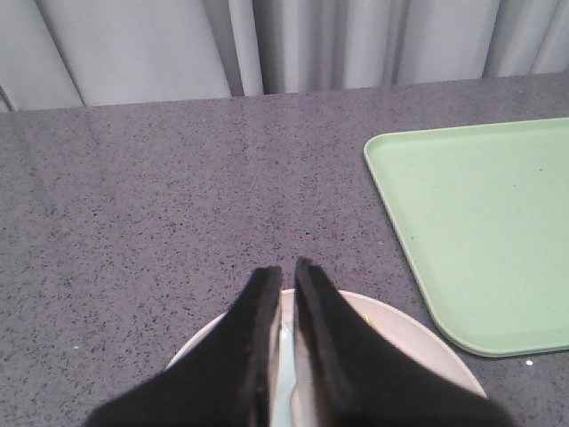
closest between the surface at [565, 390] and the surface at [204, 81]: the surface at [565, 390]
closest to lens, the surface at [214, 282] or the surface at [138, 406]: the surface at [138, 406]
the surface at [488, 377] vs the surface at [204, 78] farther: the surface at [204, 78]
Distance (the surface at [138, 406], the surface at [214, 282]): 29.9 cm
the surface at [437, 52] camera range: 59.4 cm
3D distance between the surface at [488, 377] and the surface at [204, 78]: 46.7 cm
